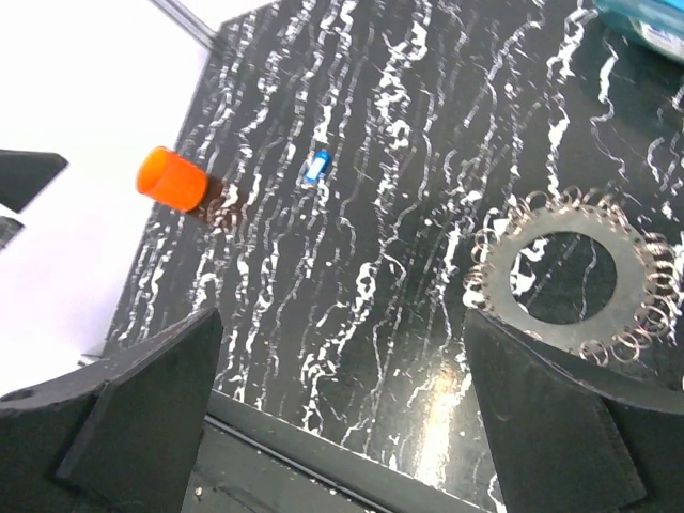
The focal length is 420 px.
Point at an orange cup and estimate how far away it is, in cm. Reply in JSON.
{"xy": [174, 182], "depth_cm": 68.0}
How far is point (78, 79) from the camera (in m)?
0.750
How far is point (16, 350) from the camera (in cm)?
71.8
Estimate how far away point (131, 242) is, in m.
0.827
